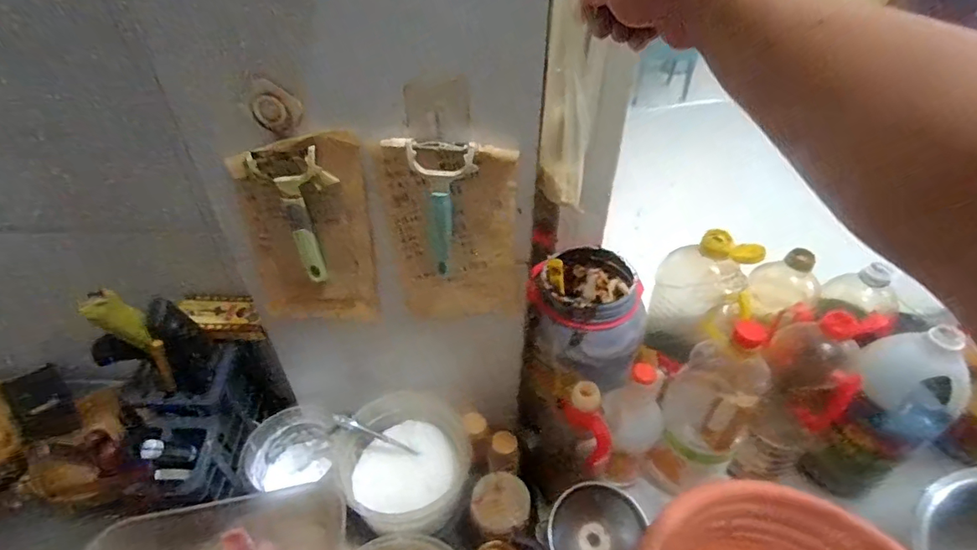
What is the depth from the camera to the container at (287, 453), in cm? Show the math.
Edges: (241, 452), (331, 452)
Actual size across the view ≈ 13.2 cm
Size in the image = 331 - 241 = 90 px
Focal length ≈ 490 px
Distance from the camera = focal length * actual size / size in the image = 490 * 13.2 / 90 = 71.9 cm
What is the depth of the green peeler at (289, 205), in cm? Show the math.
Edges: (249, 152), (324, 282)
Actual size across the view ≈ 15.4 cm
Size in the image = sqrt((324 - 249)^2 + (282 - 152)^2) = 150 px
Distance from the camera = focal length * actual size / size in the image = 490 * 15.4 / 150 = 50.3 cm
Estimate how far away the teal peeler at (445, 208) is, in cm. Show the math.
Edges: (436, 141), (447, 277)
Actual size across the view ≈ 13.6 cm
Size in the image = sqrt((447 - 436)^2 + (277 - 141)^2) = 136 px
Distance from the camera = focal length * actual size / size in the image = 490 * 13.6 / 136 = 49.0 cm
